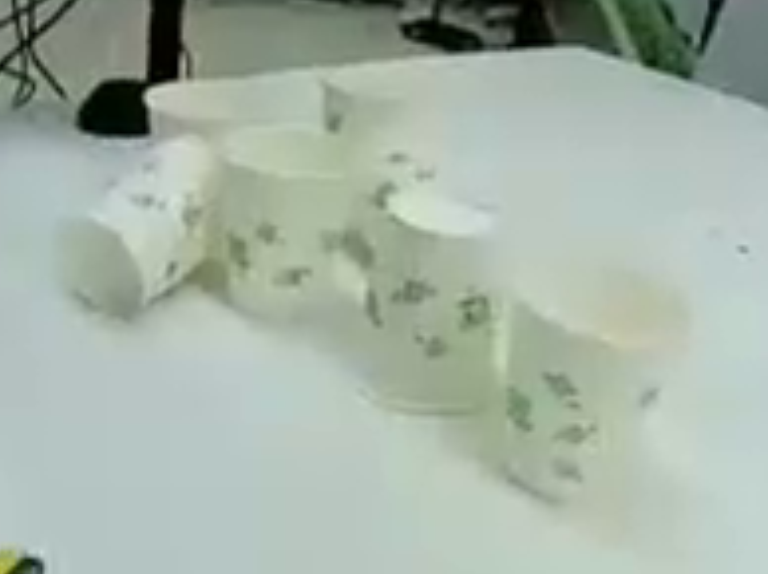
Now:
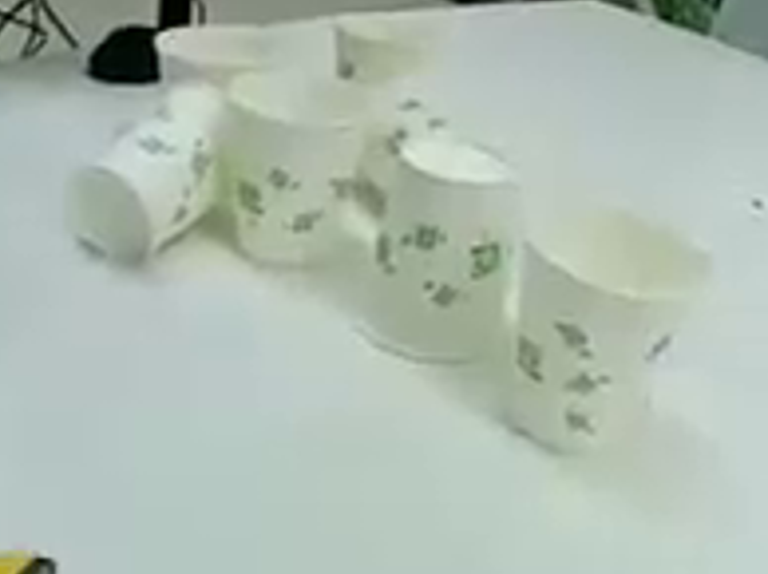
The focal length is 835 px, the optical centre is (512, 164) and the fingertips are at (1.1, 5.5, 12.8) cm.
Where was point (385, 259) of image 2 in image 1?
[374, 312]
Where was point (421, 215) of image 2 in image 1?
[409, 269]
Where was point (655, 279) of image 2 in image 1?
[642, 327]
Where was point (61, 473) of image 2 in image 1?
[54, 511]
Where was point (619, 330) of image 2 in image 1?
[608, 380]
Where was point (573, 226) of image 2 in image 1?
[560, 277]
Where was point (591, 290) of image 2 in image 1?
[579, 340]
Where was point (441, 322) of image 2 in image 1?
[431, 374]
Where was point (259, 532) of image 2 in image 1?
out of view
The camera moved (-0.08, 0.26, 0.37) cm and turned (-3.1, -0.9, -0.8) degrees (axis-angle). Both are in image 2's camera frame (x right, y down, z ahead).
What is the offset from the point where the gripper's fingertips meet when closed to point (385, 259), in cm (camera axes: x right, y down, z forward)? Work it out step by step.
In image 1: (374, 312)
Lens distortion: small
Without the rotation = (374, 312) rotated by (3.1, 0.9, 0.8) degrees = (387, 264)
Parallax in y = 264 - 259 = 5 px, too small to triangulate
Depth by eye ~ 36.3 cm
Right of the camera = (x - centre x) * depth / focal length = (385 - 512) * 36.3 / 835 = -5.5 cm
Down from the camera = (y - centre y) * depth / focal length = (259 - 164) * 36.3 / 835 = 4.1 cm
Offset = (right, down, depth) - fingertips = (-5.5, 4.1, 36.3) - (1.1, 5.5, 12.8) = (-6.6, -1.4, 23.5) cm
Would closing now pinch that exact spot? no
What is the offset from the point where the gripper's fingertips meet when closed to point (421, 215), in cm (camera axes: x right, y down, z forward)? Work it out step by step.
In image 1: (409, 269)
Lens distortion: small
Without the rotation = (409, 269) rotated by (3.1, 0.9, 0.8) degrees = (422, 222)
Parallax in y = 222 - 215 = 7 px, too small to triangulate
Depth by eye ~ 34.9 cm
Right of the camera = (x - centre x) * depth / focal length = (421 - 512) * 34.9 / 835 = -3.8 cm
Down from the camera = (y - centre y) * depth / focal length = (215 - 164) * 34.9 / 835 = 2.1 cm
Offset = (right, down, depth) - fingertips = (-3.8, 2.1, 34.9) - (1.1, 5.5, 12.8) = (-4.9, -3.4, 22.1) cm
Would closing now pinch that exact spot? no
